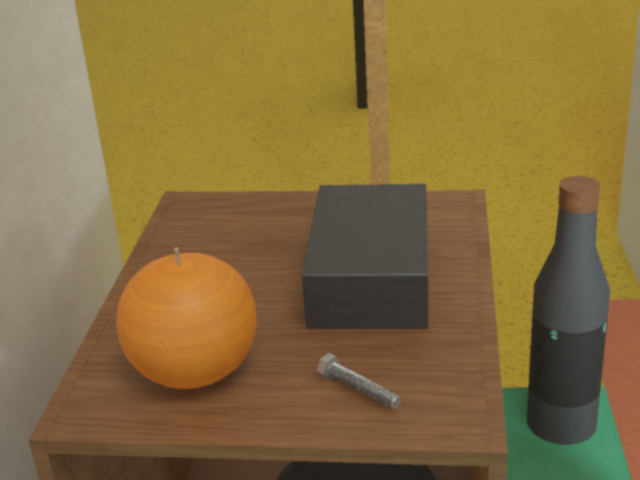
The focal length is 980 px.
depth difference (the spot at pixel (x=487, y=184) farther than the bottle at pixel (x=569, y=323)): 84.8 inches
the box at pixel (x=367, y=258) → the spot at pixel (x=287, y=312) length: 2.5 inches
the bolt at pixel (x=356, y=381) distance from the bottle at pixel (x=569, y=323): 11.6 inches
